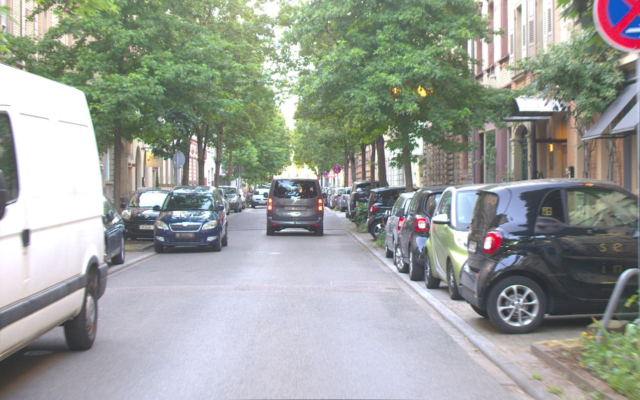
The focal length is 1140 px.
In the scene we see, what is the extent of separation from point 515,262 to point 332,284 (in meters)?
7.05

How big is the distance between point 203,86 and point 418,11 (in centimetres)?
553

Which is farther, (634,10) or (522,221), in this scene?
(522,221)

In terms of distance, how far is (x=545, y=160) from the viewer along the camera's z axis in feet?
95.8

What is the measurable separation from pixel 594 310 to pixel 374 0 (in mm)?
17472

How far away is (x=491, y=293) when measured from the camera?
452 inches

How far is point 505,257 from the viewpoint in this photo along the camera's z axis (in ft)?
37.9

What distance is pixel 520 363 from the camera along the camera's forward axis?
9.88m

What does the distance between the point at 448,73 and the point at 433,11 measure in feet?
6.25

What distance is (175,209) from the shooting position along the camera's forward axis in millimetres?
28206

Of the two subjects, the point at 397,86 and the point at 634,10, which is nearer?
the point at 634,10

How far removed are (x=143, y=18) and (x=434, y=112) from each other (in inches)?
300

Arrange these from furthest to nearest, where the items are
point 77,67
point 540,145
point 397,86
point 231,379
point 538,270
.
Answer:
point 540,145 > point 77,67 > point 397,86 > point 538,270 > point 231,379

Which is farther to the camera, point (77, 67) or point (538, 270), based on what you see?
point (77, 67)

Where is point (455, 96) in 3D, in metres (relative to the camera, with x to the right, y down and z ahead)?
(3.37, -2.42, 27.98)

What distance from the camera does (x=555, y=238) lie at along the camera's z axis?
37.5 ft

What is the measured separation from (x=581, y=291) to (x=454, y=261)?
14.9 ft

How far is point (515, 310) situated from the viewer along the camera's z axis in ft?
37.7

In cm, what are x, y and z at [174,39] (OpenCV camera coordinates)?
(-358, -388, 2858)

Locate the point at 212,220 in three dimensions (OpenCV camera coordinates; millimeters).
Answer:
(-2548, 578, 27622)

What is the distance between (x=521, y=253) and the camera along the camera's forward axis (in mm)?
11439

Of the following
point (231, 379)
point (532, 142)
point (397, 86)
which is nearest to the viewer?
point (231, 379)

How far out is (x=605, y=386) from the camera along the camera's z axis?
8.36m
